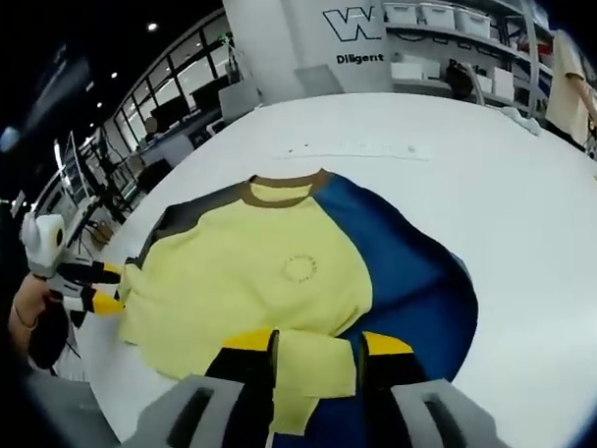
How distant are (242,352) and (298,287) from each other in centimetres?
9.9

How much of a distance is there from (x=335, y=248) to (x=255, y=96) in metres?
2.289

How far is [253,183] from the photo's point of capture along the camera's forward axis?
326mm

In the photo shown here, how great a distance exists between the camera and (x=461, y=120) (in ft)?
1.251

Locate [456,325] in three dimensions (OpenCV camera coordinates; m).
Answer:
(0.114, 0.072, 0.104)

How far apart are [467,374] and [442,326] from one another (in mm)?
49

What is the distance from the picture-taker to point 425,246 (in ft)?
0.495

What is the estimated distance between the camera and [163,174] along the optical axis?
2052 mm

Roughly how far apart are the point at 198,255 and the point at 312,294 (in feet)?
0.530

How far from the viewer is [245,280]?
19.6 centimetres

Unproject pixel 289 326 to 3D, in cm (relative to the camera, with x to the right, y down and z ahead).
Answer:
(-0.8, 8.0, 14.8)

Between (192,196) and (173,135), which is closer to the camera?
(192,196)

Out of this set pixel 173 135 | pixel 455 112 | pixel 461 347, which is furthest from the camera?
pixel 173 135

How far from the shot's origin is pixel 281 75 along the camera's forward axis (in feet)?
6.182

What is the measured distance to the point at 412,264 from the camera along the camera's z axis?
0.153 meters

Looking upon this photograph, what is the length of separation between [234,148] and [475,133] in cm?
62.2

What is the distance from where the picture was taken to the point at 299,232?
224mm

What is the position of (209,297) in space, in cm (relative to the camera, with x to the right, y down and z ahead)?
(-9.4, 7.5, 19.3)

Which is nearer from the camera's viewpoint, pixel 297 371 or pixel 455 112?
pixel 297 371

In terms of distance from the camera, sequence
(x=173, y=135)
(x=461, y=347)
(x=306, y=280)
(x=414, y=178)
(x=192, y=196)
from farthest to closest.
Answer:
(x=173, y=135), (x=192, y=196), (x=414, y=178), (x=306, y=280), (x=461, y=347)

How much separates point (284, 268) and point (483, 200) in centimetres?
26.2

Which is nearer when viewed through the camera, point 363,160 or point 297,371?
point 297,371

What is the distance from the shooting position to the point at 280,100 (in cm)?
209.0
